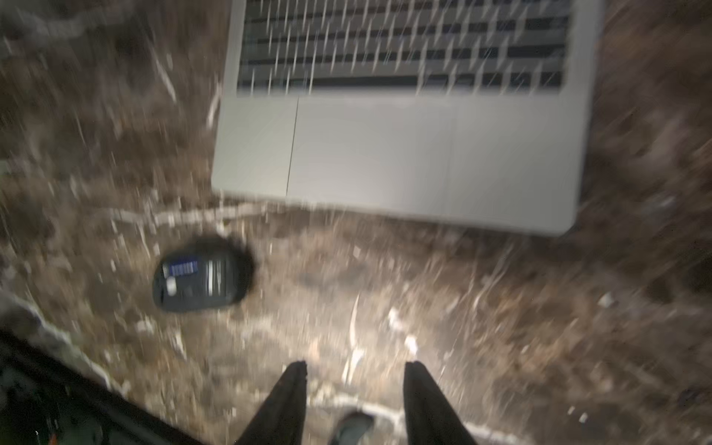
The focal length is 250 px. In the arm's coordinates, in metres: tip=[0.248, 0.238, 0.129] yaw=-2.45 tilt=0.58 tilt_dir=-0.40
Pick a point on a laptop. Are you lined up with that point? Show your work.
Laptop: at (411, 108)
Going straight down, the gripper lands at: (395, 299)
Error right in the image ≈ 0.014 m
Error up in the image ≈ 0.149 m
Image right, in the arm's axes = (cos(yaw), sin(yaw)) = (cos(-2.45), sin(-2.45)) = (-0.770, -0.638)
Image up, in the arm's axes = (-sin(yaw), cos(yaw)) = (0.638, -0.770)
Move = error right × image right + error up × image up = 0.014 × (-0.770, -0.638) + 0.149 × (0.638, -0.770) = (0.084, -0.124) m
New position = tip + move = (0.248, 0.238) + (0.084, -0.124) = (0.332, 0.114) m
Length of the move = √(0.084² + (-0.124)²) = 0.150 m
Lined up (within 0.02 m)? 0.150 ≥ 0.02, so no
